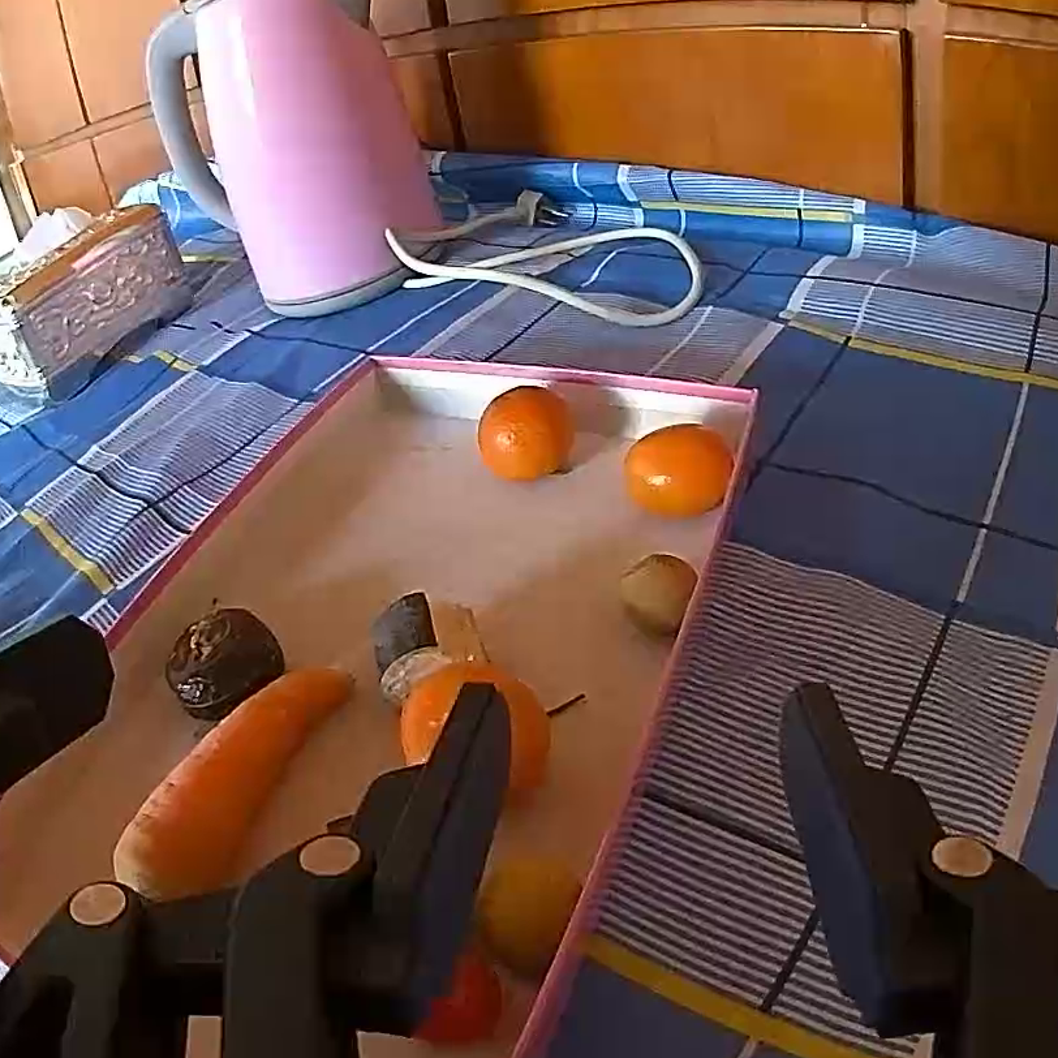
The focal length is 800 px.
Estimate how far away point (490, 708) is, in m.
0.110
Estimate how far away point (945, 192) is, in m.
0.475
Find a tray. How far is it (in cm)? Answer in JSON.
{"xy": [374, 504], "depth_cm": 32.6}
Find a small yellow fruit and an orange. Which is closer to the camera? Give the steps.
Small yellow fruit: at (527, 893), depth: about 17.0 cm
Orange: at (678, 469), depth: about 28.9 cm
Comparison: 17.0 < 28.9
Answer: small yellow fruit
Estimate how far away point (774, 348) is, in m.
0.397
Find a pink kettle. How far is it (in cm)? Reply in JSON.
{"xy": [317, 146], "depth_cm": 45.2}
